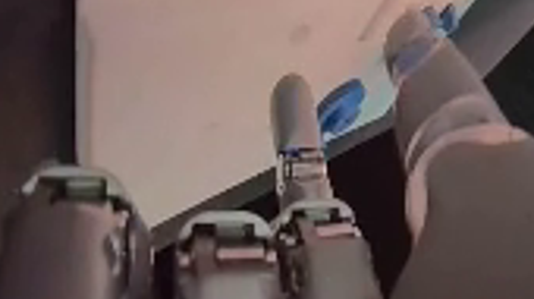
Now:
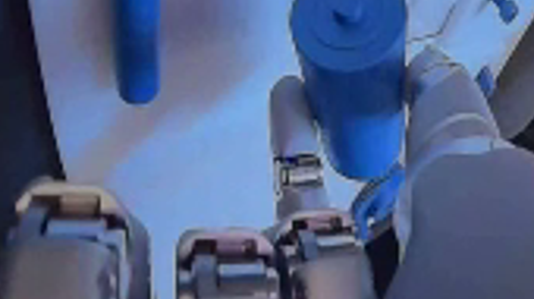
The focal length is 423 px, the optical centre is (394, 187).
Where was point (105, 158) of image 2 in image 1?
out of view
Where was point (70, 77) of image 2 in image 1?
out of view
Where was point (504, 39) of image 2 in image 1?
out of view
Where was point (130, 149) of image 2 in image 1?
out of view
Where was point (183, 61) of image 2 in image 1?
out of view
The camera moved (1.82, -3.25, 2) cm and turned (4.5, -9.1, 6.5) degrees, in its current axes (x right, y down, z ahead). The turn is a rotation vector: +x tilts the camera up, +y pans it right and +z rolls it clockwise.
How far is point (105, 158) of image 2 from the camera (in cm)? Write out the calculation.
In image 1: out of view, so can't triangulate
Depth ≈ 13.7 cm
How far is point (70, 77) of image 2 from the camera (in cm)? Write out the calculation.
In image 1: out of view, so can't triangulate
Depth ≈ 10.5 cm
